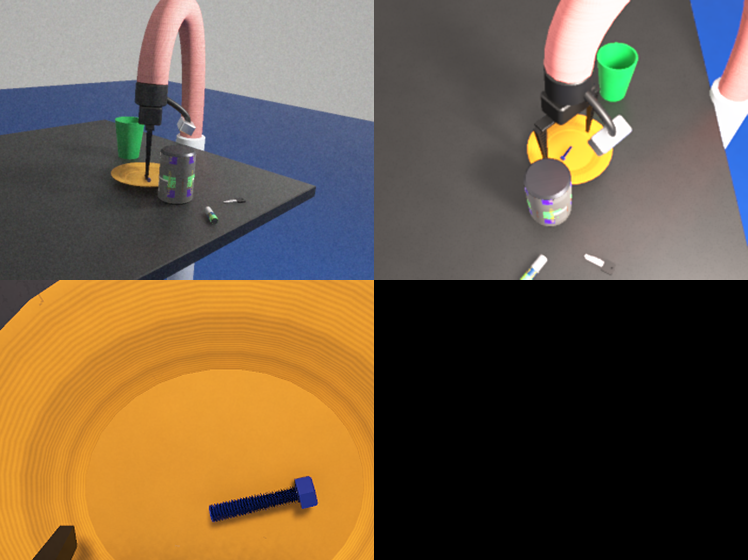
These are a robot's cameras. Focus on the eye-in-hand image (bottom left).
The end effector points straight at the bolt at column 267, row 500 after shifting 0.2 inches right and 0.1 inches up.
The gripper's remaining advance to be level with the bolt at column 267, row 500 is 0.5 inches.
